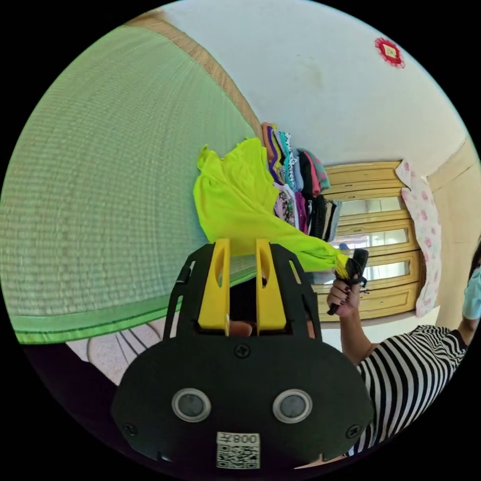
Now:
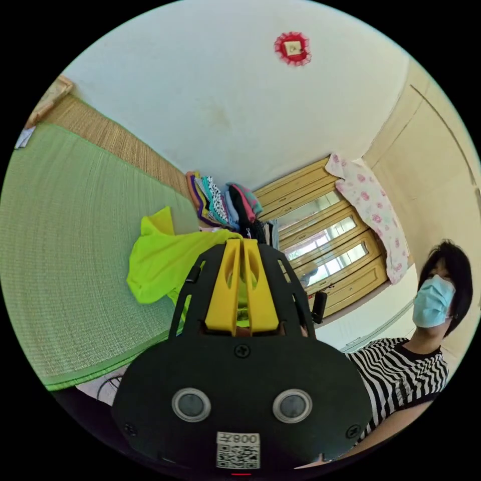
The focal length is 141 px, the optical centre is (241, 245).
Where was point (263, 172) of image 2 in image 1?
[337, 151]
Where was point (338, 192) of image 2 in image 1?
[402, 200]
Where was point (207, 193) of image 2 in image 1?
[283, 147]
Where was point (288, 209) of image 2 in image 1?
[352, 197]
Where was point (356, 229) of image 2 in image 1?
[407, 244]
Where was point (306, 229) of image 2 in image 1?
[364, 224]
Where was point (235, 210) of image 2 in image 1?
[302, 177]
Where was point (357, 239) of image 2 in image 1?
[405, 255]
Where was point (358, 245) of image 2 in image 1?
[404, 262]
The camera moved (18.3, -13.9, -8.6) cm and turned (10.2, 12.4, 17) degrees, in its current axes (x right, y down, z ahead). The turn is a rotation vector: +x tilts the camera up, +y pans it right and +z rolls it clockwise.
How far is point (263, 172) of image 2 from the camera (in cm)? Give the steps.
Same point in image 1: (337, 151)
Lens distortion: too large to triangulate
Estimated depth ≈ 151.9 cm
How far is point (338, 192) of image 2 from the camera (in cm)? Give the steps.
Same point in image 1: (402, 200)
Lens distortion: too large to triangulate
Estimated depth ≈ 148.8 cm
